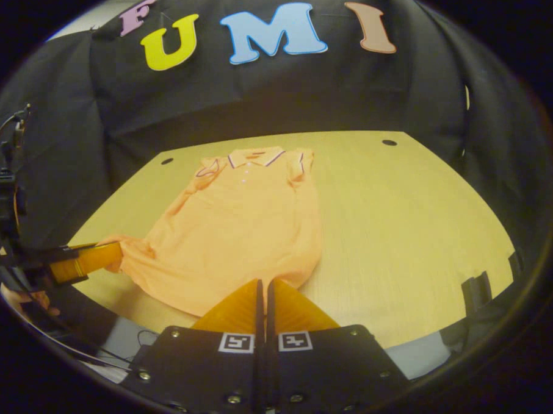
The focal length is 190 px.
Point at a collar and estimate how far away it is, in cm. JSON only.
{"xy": [263, 155], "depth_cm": 55.4}
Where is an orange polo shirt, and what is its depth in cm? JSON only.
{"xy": [236, 231], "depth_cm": 33.4}
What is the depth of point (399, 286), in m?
0.195
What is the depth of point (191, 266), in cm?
27.9
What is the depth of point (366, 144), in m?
0.552
